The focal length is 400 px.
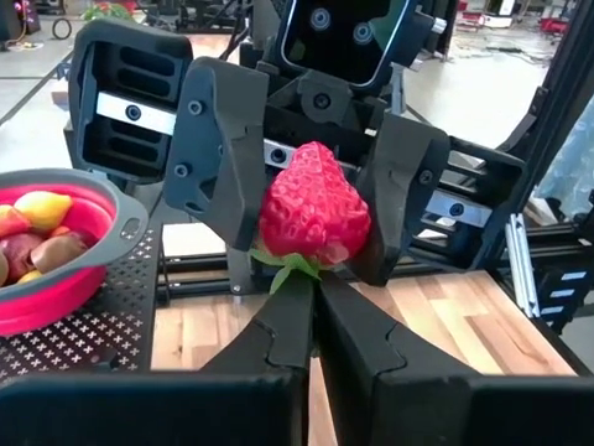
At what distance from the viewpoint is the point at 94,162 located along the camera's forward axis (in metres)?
0.165

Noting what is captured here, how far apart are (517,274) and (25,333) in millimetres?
644

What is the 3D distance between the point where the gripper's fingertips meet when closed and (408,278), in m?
0.585

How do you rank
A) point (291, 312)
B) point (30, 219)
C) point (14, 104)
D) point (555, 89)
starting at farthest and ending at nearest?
point (14, 104) → point (555, 89) → point (30, 219) → point (291, 312)

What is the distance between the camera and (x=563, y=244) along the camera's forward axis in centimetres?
73.8

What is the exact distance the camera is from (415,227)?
168mm

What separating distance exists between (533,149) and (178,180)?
21.72 inches

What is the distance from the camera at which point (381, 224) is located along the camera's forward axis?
0.111 metres

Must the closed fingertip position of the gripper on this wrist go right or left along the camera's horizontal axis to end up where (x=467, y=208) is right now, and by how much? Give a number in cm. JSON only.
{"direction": "right", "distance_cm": 7.1}

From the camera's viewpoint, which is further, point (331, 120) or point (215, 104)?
point (331, 120)

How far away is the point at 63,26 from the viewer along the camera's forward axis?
5.422 m

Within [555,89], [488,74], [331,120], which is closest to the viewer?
[331,120]

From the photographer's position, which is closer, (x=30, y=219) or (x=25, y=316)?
(x=25, y=316)

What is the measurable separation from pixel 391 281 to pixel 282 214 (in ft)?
1.889

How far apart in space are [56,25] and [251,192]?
6791 mm

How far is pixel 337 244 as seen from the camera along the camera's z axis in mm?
106

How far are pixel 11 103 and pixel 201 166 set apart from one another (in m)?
4.487

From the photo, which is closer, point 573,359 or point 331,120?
point 331,120

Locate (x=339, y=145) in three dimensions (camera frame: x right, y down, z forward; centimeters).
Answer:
(1.8, -3.4, 17.7)

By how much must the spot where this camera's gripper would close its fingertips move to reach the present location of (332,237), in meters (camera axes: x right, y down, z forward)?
(0.004, -0.016, -0.005)

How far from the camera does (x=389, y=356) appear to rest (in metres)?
0.064

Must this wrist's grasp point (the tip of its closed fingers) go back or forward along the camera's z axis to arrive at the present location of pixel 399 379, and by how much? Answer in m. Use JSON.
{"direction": "back", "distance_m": 0.054}

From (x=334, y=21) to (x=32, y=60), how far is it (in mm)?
5936

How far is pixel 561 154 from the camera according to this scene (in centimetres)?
243.3

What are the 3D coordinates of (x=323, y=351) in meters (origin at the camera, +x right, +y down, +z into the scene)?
(0.006, 0.029, 0.091)

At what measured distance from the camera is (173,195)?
0.159 m

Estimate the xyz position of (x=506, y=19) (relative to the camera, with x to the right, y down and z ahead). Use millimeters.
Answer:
(3225, -3136, 6317)
